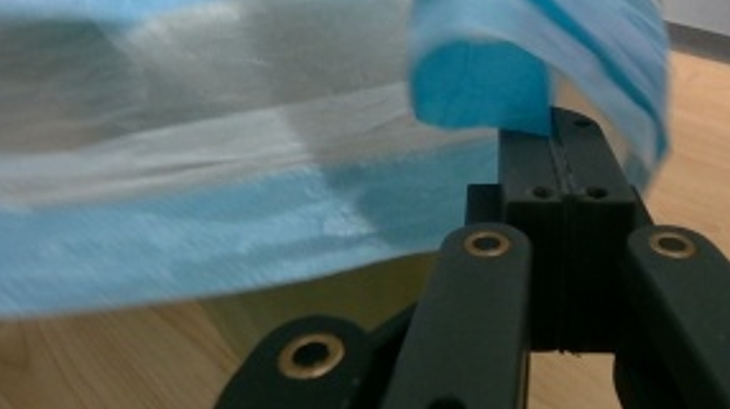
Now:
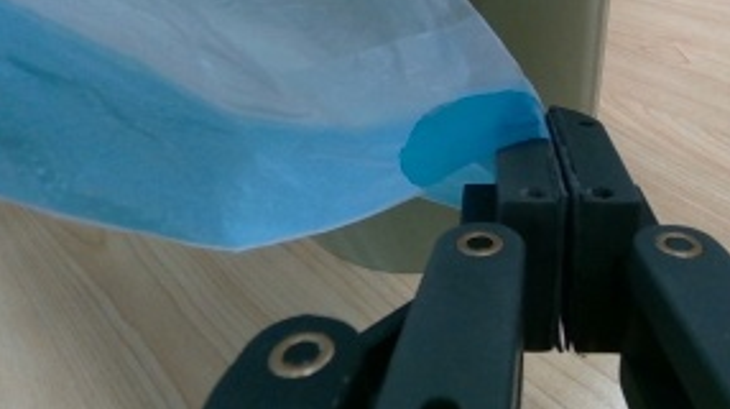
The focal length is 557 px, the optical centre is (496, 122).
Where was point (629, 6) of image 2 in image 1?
hidden
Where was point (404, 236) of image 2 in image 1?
hidden
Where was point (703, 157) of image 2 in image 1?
hidden
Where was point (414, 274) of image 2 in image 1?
hidden
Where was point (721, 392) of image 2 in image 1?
on the gripper
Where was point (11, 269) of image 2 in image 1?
out of view
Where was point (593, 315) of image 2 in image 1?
on the gripper
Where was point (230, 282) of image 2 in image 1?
[164, 407]
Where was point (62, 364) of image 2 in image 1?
out of view
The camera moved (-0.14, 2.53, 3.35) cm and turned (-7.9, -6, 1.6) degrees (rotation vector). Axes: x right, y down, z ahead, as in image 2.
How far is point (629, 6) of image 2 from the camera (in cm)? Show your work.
In image 1: hidden, so can't triangulate
Depth ≈ 38.5 cm
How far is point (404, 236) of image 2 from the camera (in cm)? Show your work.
In image 1: hidden, so can't triangulate
Depth ≈ 22.3 cm
